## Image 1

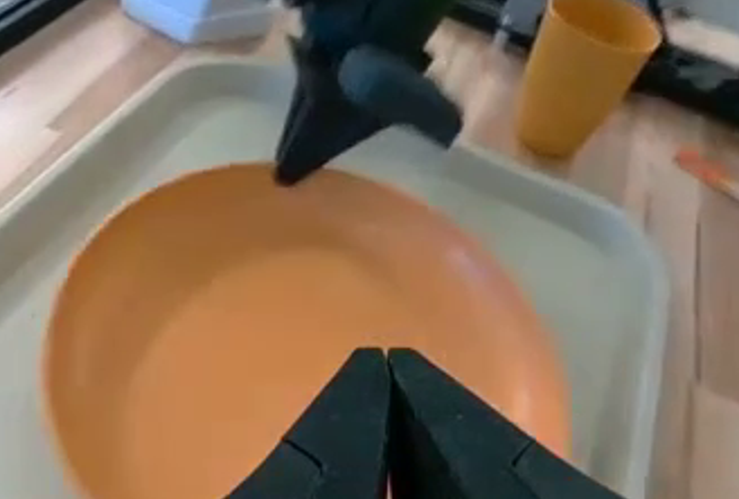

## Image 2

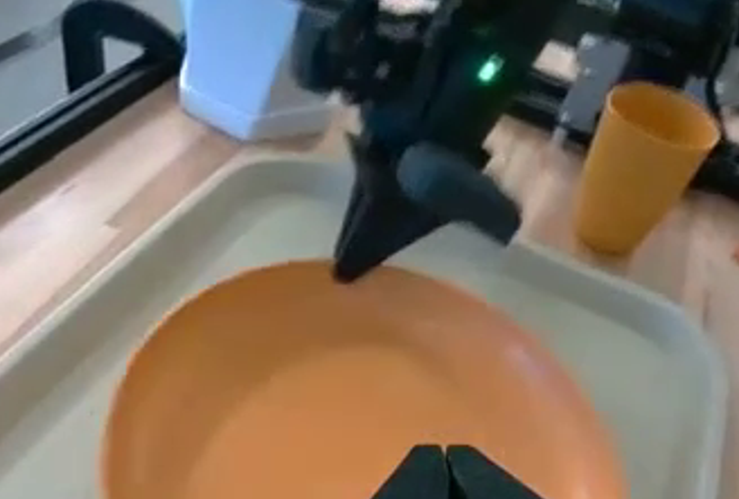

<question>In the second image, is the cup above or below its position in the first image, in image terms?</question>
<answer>below</answer>
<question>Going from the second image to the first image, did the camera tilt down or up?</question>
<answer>down</answer>
